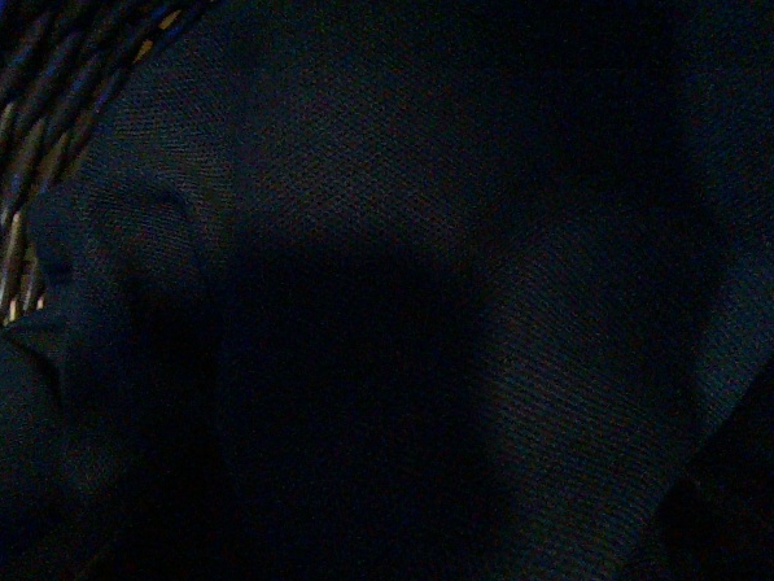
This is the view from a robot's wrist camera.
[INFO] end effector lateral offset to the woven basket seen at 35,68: 98 mm to the left
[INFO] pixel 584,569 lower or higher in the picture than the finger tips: lower
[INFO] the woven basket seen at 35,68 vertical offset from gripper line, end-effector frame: 59 mm up
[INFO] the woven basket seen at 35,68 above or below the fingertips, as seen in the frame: above
